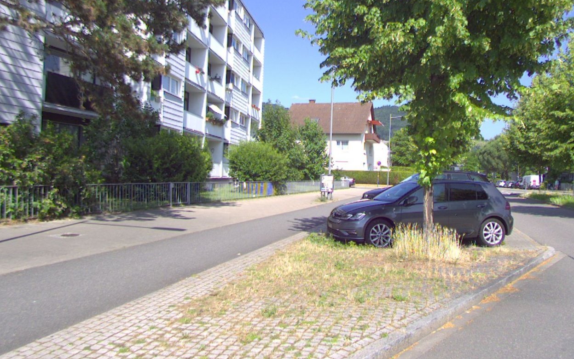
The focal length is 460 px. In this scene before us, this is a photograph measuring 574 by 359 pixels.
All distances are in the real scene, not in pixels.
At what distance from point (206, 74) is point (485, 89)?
76.7 ft

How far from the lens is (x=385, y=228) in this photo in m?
9.97

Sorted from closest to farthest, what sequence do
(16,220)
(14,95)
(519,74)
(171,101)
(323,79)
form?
(519,74), (323,79), (16,220), (14,95), (171,101)

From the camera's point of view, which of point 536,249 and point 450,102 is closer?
point 450,102

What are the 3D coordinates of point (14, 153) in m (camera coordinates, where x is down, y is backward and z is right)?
(-0.58, -10.31, -6.15)

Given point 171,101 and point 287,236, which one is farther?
point 171,101

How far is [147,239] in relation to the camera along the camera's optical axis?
8.80 meters

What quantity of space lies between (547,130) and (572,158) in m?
2.04

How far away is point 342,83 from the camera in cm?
780

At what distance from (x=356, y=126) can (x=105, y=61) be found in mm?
53366

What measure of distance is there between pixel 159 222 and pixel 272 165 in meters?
13.5

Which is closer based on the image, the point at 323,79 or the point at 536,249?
the point at 323,79

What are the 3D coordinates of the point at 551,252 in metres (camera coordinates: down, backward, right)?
(1.32, -8.60, 4.97)

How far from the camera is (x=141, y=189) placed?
1609 centimetres

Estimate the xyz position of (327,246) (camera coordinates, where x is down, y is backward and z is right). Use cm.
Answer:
(123, -879, 79)

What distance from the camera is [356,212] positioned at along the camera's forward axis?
31.9 feet

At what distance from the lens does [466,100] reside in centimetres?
654

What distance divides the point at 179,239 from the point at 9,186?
386 centimetres

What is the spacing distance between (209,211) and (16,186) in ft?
19.3

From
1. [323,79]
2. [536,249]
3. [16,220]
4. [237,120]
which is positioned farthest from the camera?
[237,120]

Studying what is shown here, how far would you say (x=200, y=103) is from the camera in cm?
2850

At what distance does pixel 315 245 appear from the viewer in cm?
867

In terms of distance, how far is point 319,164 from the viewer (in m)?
43.0
